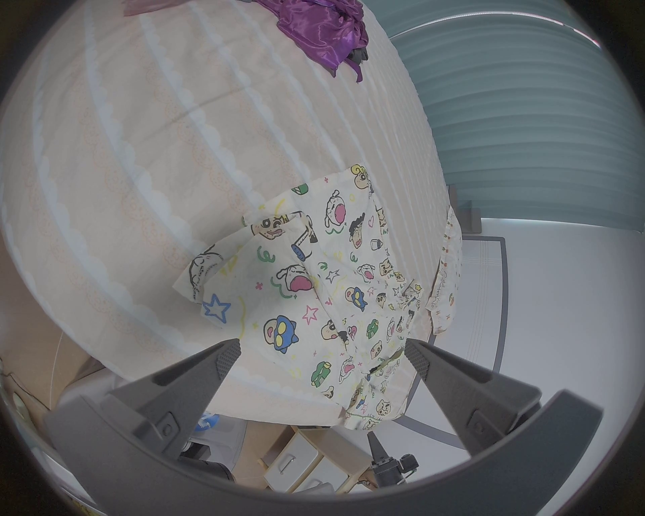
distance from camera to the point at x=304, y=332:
21.4cm
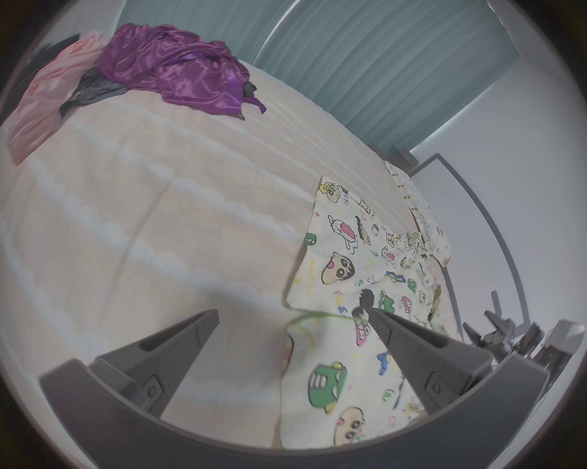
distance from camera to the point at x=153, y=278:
8.6cm
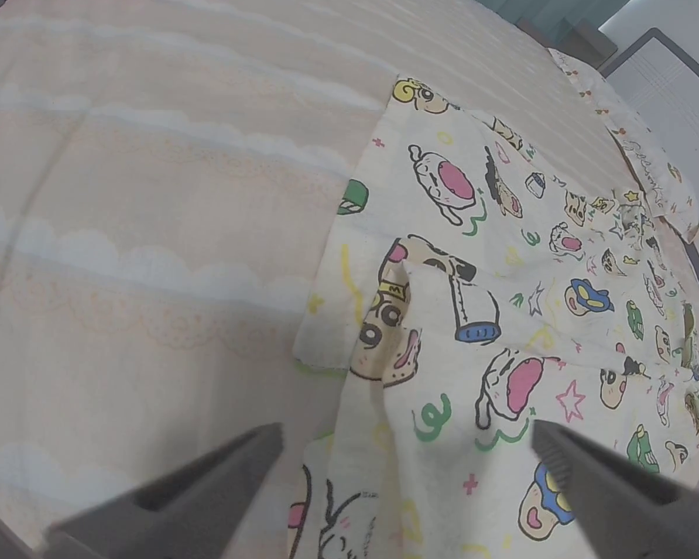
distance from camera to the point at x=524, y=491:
10.0cm
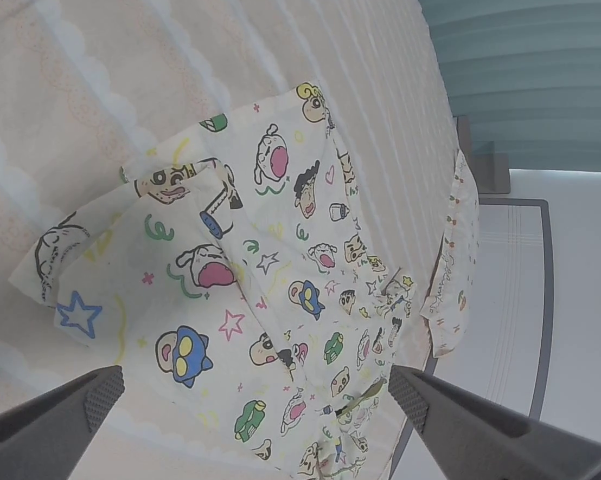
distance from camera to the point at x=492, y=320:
102.5cm
